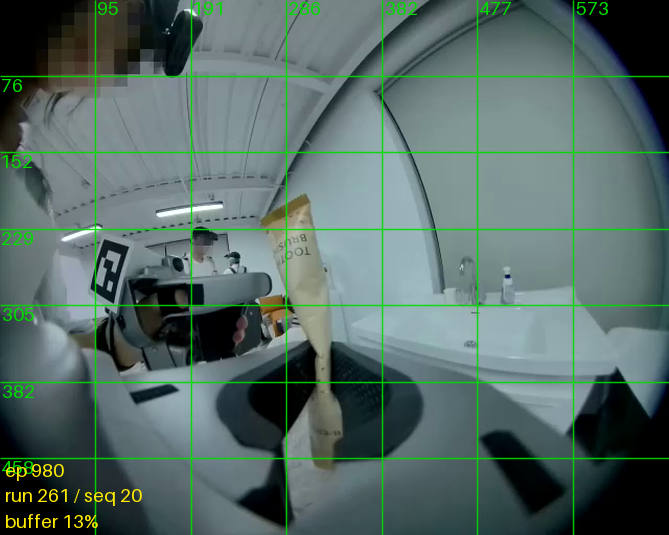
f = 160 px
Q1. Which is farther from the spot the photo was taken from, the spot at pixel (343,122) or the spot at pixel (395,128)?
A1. spot at pixel (343,122)

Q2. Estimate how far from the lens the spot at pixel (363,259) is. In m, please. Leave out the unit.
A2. 1.34

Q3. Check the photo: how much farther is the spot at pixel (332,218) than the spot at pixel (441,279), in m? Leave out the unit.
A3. 0.62

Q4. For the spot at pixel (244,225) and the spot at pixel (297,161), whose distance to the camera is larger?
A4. spot at pixel (244,225)

